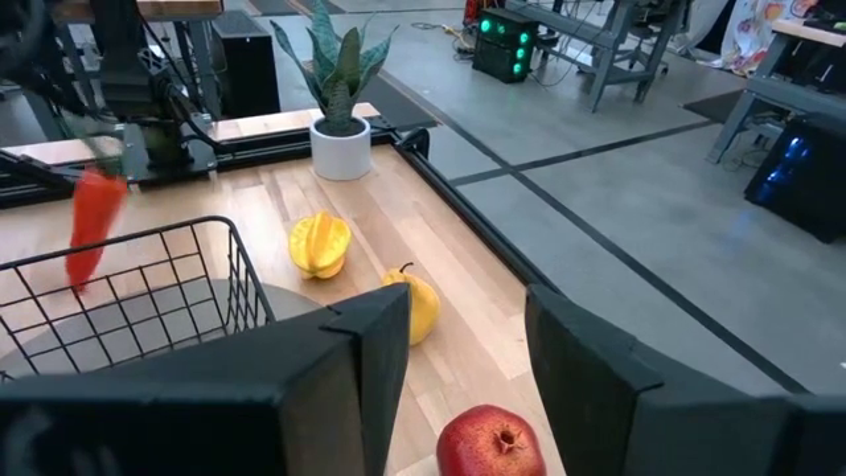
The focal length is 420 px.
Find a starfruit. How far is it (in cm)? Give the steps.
Location: (321, 236)
Edge pixels: (288, 236), (346, 253)
Span in pixels = sqrt((346 - 288)^2 + (253 - 236)^2) = 60 px
Actual span: about 7.2 cm
Depth = focal length * actual span / span in pixels = 420 * 7.2 / 60 = 50.4 cm
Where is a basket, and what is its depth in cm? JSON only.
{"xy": [194, 303], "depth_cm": 42.7}
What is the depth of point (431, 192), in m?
0.68
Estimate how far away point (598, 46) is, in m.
3.40
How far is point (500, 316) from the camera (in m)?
0.49
